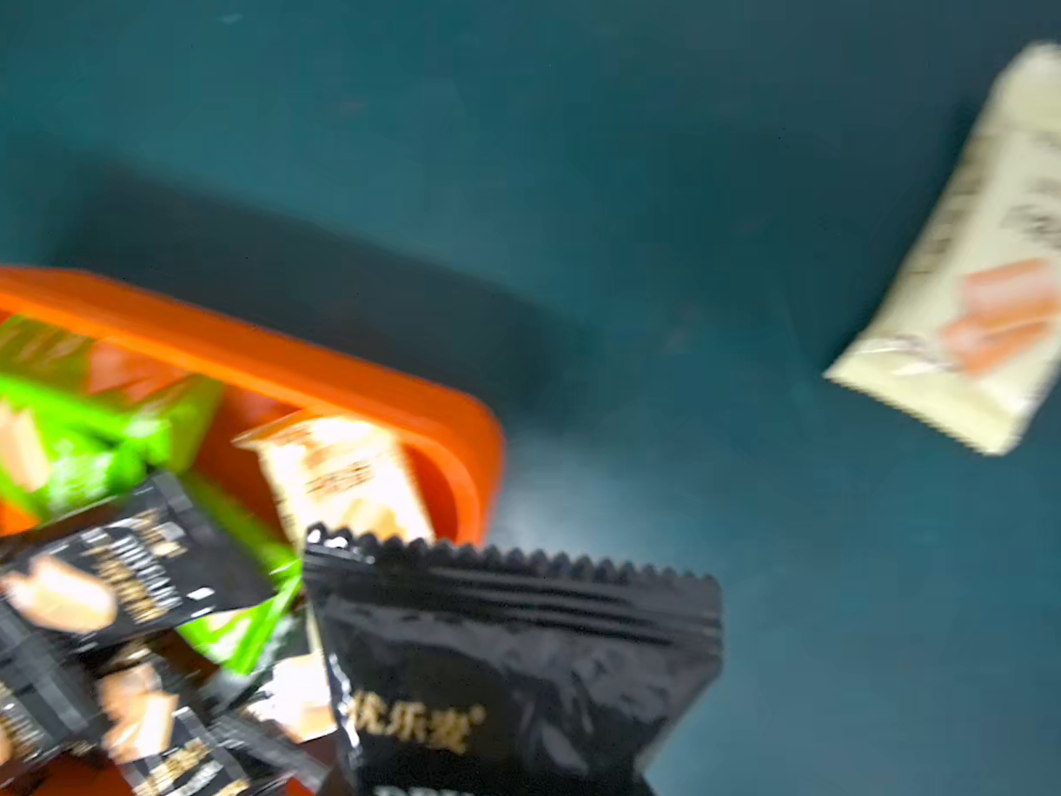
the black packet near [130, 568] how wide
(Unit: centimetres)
The black packet near [130, 568]: about 4.3cm.

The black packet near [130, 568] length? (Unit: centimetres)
That's around 7.1cm.

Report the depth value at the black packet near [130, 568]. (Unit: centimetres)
Approximately 18.1cm.

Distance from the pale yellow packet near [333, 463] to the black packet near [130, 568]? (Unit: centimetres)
It's about 6.9cm.

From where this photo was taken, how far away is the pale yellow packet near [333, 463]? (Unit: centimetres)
It's roughly 18.7cm from the lens.

